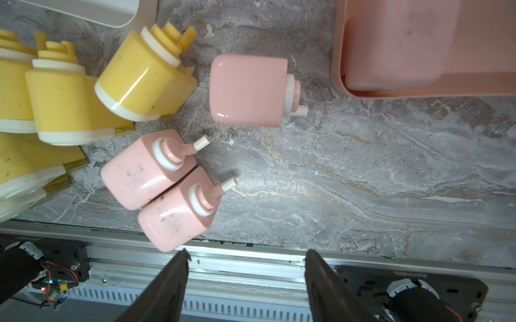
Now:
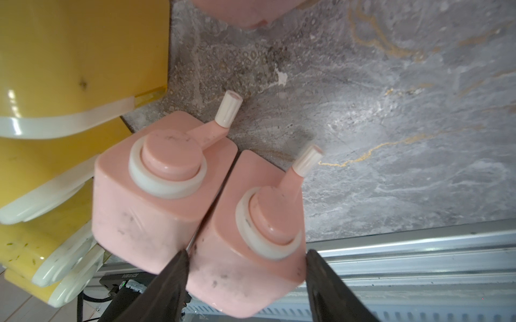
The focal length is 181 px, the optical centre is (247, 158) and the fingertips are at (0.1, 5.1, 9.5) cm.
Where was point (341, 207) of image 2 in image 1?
[237, 219]
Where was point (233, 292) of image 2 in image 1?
[171, 227]
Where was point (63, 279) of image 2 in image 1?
[6, 201]
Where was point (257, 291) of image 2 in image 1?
[184, 228]
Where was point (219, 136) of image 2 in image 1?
[192, 153]
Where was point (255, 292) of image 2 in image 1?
[183, 229]
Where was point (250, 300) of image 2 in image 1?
[177, 234]
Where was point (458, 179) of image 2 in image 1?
[287, 220]
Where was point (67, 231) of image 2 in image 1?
[41, 164]
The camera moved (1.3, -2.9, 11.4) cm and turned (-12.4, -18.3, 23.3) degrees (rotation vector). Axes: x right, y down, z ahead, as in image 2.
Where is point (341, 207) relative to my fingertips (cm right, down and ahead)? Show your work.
Match in image 1: (237, 219)
Lens distortion: small, but non-square pixels can throw off triangulation
Depth by eye ≈ 14.9 cm
Right of the camera ≈ 7.7 cm
Down from the camera ≈ 3.7 cm
From the fingertips = (right, down, depth) − fingertips = (7.7, 3.7, 14.9) − (0.1, 5.1, 9.5) = (7.6, -1.4, 5.4) cm
Between the fingers? no
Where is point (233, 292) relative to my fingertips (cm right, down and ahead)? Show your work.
Match in image 1: (171, 227)
Lens distortion: small
With the camera's turn undone = (171, 227) rotated by (12.4, 18.3, -23.3) degrees = (256, 194)
Parallax in y = 194 − 292 = -98 px
Pixels from centre = 194 − 158 = 36 px
Depth = (focal length × move down − pixels from centre × move ahead) / parallax = (181 × (-2.9) − 36 × 11.4) / (-98) = (-524.9 − 410.4) / (-98) = -935.3 / (-98) = 9.5 cm
Right of the camera ≈ -0.7 cm
Down from the camera ≈ 6.6 cm
From the fingertips = (right, down, depth) − fingertips = (-0.7, 6.6, 9.5) − (0.1, 5.1, 9.5) = (-0.8, 1.5, 0.0) cm
Between the fingers? maybe
